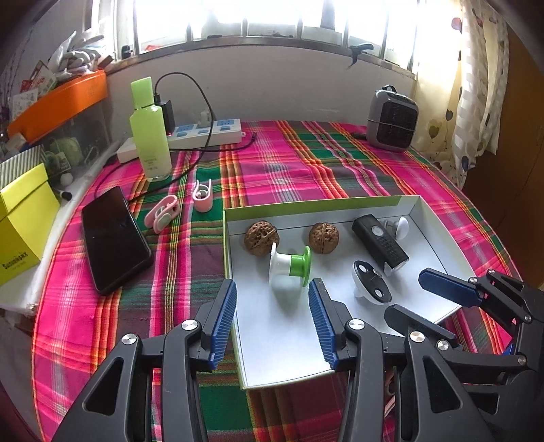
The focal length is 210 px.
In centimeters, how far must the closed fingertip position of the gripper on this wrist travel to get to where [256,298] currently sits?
4.1

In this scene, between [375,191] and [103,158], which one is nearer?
[375,191]

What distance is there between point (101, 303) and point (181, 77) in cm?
51.0

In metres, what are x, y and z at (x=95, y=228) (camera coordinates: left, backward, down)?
(0.217, -0.190, -0.003)

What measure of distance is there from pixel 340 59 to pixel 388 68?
0.597 feet

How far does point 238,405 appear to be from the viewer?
10.7cm

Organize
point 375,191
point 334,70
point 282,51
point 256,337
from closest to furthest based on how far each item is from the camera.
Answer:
1. point 256,337
2. point 375,191
3. point 282,51
4. point 334,70

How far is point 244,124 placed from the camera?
424mm

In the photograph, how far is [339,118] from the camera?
0.55 meters

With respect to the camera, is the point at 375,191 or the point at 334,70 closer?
the point at 375,191

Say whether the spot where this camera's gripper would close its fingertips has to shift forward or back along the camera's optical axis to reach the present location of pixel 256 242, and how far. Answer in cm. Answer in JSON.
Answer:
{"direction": "forward", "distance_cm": 4.4}

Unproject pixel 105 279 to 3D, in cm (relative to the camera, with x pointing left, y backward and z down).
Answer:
(16.3, -15.3, 4.8)

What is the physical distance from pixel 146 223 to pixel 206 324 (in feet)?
0.56

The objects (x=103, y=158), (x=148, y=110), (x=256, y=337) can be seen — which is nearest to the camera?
(x=256, y=337)

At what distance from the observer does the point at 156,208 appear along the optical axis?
0.21m

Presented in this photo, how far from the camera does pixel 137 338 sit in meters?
0.06

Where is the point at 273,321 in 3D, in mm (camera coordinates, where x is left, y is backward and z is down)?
(-1, -151, 70)

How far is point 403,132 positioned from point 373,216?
29.9cm

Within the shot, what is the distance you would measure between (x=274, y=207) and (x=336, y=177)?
14.3 centimetres

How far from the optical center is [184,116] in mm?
452

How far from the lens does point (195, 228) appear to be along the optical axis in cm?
21.0

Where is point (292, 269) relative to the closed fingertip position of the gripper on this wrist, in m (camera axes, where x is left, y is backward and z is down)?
(-0.016, -0.029, -0.005)

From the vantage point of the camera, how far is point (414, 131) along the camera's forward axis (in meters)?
0.34

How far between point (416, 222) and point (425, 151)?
55.9 cm

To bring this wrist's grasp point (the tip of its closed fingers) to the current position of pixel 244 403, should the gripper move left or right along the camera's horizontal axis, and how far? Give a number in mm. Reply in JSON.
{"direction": "left", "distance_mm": 19}

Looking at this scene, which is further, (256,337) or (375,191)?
(375,191)

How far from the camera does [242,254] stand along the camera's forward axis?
0.628 ft
